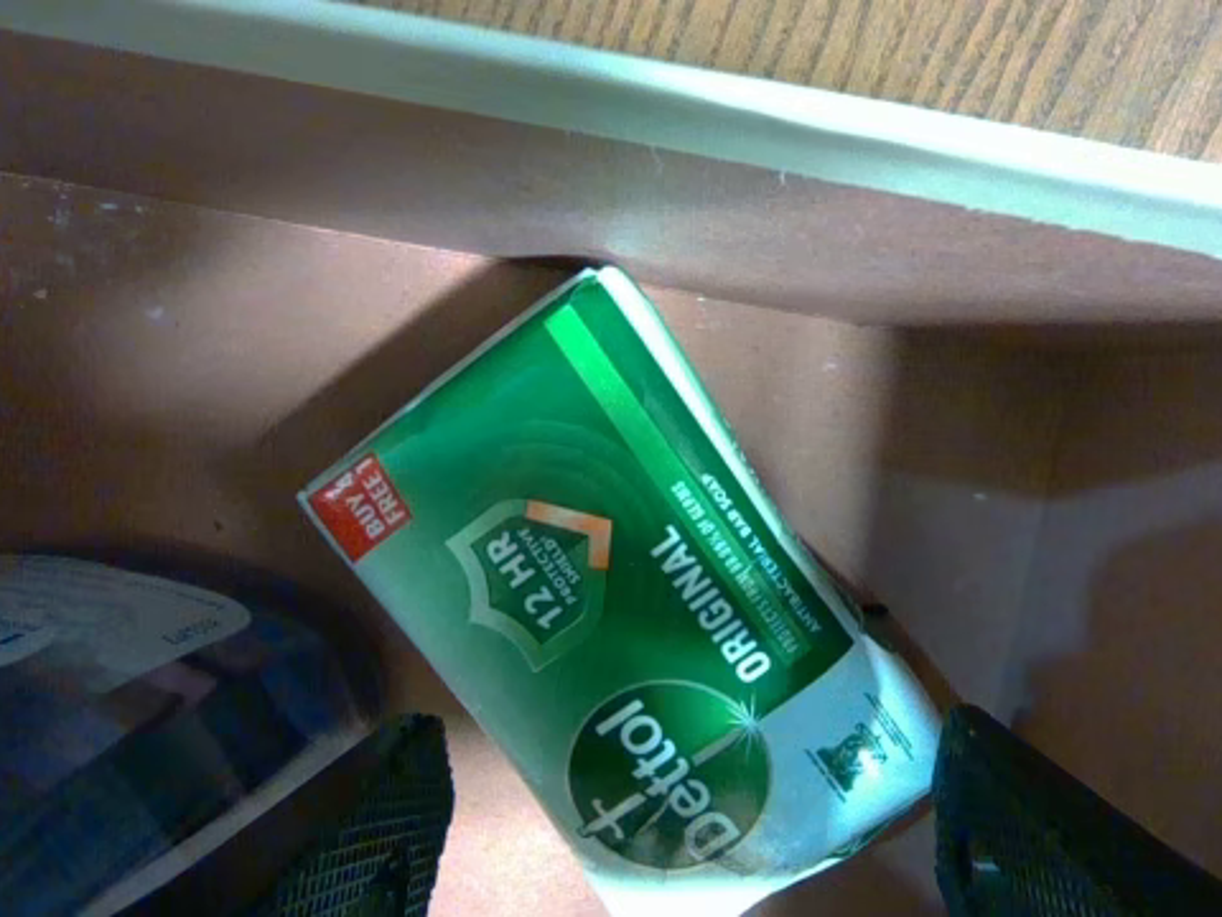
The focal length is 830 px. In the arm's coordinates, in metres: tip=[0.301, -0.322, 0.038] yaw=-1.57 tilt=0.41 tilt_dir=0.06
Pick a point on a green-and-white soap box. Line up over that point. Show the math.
Green-and-white soap box: at (589, 599)
Going straight down, the gripper lands at: (666, 709)
Offset right in the picture ≈ -0.011 m
Offset up in the picture ≈ 0.015 m
Picture right, in the arm's axes = (cos(yaw), sin(yaw)) = (cos(-1.57), sin(-1.57)) = (0.001, -1.000)
Picture up, in the arm's axes = (-sin(yaw), cos(yaw)) = (1.000, 0.001)
Move = offset right × picture right + offset up × picture up = -0.011 × (0.001, -1.000) + 0.015 × (1.000, 0.001) = (0.015, 0.011) m
Target = tip + move = (0.301, -0.322) + (0.015, 0.011) = (0.316, -0.311) m
Distance to move = √(0.015² + 0.011²) = 0.019 m
Lined up before the move (within 0.02 m)? 0.019 < 0.02, so yes
